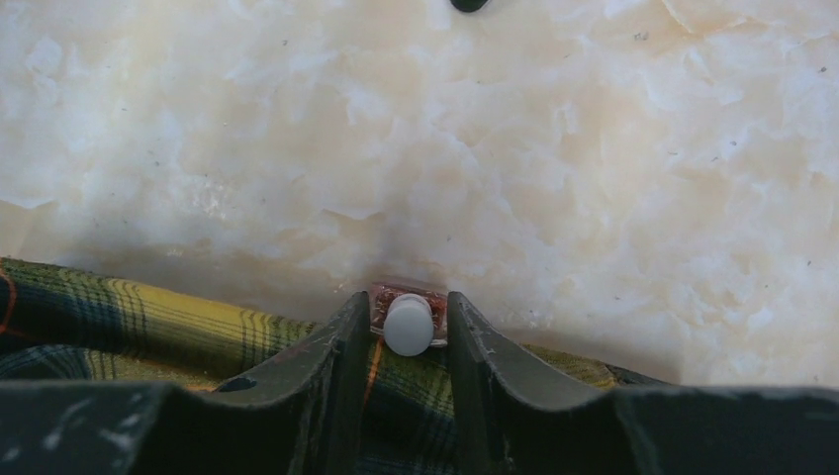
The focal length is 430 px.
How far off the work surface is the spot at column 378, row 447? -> Its height is 4.8 cm.
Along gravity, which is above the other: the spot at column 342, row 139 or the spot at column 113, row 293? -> It's the spot at column 113, row 293.
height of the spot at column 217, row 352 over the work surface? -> Its height is 4.0 cm.
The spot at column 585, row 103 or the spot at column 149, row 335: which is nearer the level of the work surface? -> It's the spot at column 585, row 103.
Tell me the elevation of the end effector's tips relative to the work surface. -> The drop is 4.6 cm.
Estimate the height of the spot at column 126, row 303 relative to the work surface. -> Its height is 4.1 cm.
